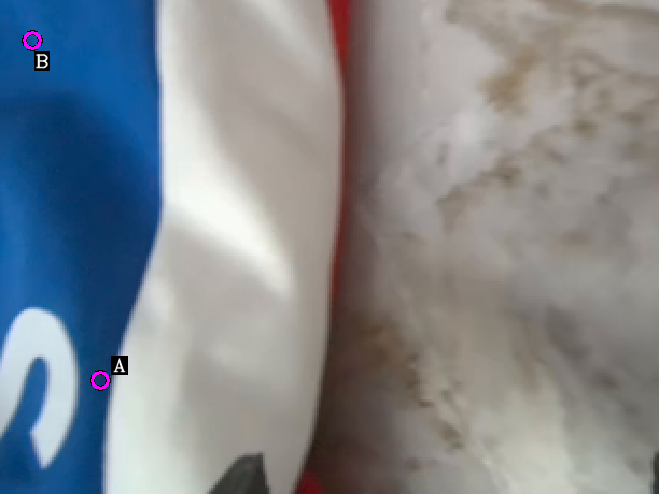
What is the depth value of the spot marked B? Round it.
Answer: 13 cm
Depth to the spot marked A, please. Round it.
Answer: 13 cm
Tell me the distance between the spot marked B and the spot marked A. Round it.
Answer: 6 cm
